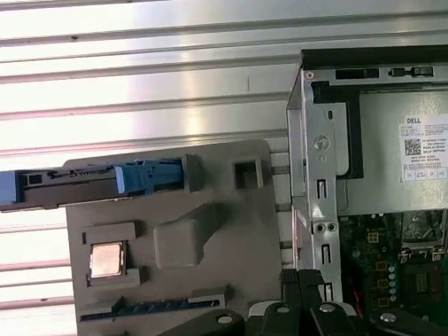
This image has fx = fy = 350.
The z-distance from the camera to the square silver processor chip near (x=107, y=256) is 35.4 cm.
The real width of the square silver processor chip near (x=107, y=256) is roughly 3.4 cm.
